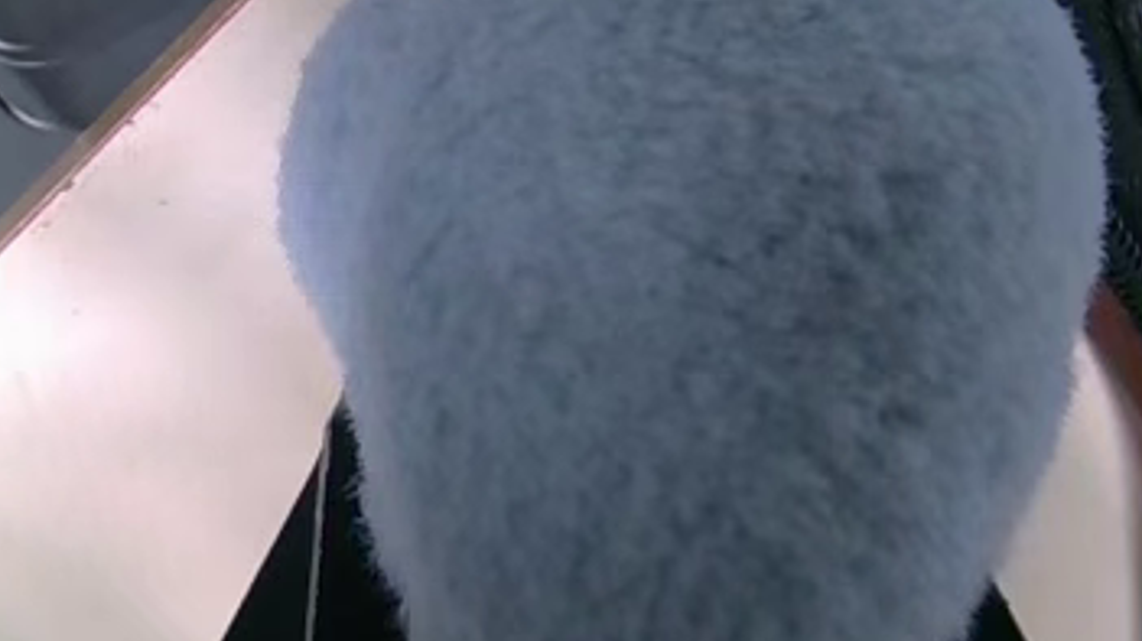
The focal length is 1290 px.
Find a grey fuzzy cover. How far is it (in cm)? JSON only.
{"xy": [694, 174], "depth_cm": 5.7}
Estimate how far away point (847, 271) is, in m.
0.057
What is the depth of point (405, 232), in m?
0.062
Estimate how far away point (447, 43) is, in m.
0.063
